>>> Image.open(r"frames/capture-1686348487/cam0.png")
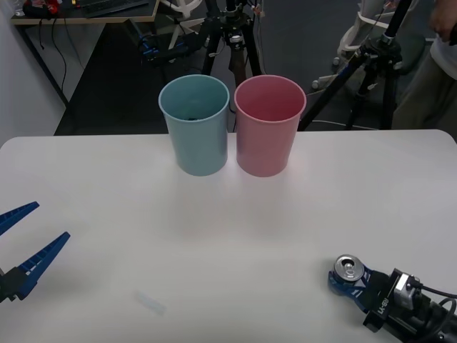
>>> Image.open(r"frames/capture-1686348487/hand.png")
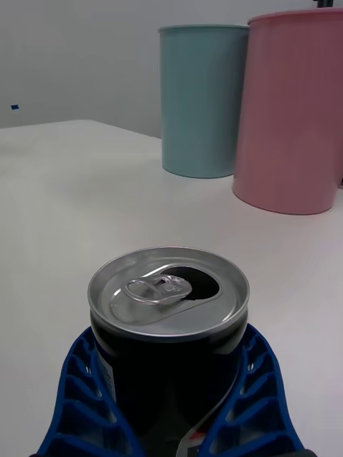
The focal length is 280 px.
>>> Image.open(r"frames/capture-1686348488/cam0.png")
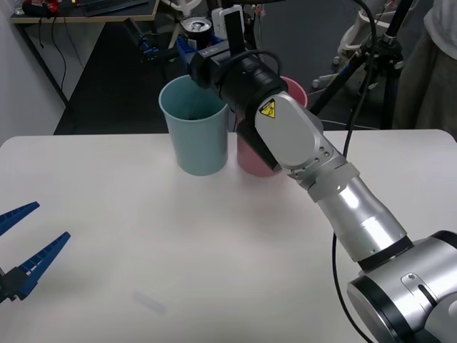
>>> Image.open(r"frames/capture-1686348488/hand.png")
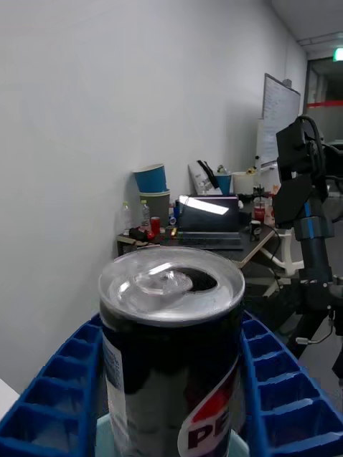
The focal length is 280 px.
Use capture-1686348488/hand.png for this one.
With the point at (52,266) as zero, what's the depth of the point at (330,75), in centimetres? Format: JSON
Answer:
{"estimate_cm": 448}
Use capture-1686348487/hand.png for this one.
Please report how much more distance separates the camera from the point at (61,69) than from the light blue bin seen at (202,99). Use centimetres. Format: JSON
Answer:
{"estimate_cm": 91}
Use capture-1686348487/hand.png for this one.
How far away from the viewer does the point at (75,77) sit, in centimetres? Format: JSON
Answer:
{"estimate_cm": 139}
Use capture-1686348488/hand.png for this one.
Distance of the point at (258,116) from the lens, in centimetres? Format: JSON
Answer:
{"estimate_cm": 353}
